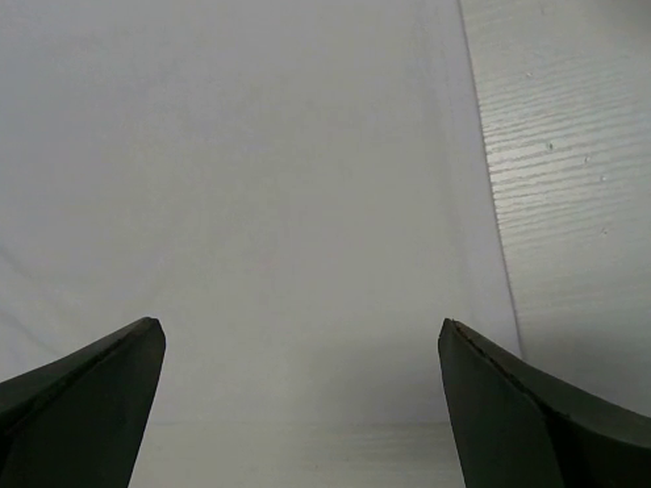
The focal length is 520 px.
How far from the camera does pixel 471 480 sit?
0.119 meters

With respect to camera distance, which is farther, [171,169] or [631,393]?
[171,169]

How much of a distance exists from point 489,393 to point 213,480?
23.5 centimetres

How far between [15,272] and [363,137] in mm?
265

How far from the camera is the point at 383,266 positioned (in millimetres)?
255

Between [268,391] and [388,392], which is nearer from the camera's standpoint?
[388,392]

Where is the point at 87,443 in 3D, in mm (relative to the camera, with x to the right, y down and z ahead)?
(-48, 40, 100)

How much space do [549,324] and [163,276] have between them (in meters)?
0.212

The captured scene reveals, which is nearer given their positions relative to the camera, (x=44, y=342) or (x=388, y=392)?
(x=388, y=392)

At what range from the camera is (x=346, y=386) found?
261mm

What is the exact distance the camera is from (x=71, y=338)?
0.335 meters

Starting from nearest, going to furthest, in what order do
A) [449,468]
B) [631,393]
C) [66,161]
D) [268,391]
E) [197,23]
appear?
[631,393] < [449,468] < [268,391] < [197,23] < [66,161]

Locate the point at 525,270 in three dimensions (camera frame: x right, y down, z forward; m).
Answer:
(0.089, 0.012, 0.230)

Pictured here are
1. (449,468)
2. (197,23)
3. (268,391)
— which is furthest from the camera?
(197,23)

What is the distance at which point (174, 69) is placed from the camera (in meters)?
0.305

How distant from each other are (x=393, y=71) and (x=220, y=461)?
232 millimetres

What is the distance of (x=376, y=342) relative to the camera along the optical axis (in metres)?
0.255

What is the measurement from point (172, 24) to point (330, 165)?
0.133 meters

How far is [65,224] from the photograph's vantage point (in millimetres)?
338

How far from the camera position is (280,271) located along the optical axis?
27.7 centimetres

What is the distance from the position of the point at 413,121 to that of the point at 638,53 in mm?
95

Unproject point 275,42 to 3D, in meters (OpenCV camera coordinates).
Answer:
(-0.027, -0.107, 0.280)

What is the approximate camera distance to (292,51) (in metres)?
0.275
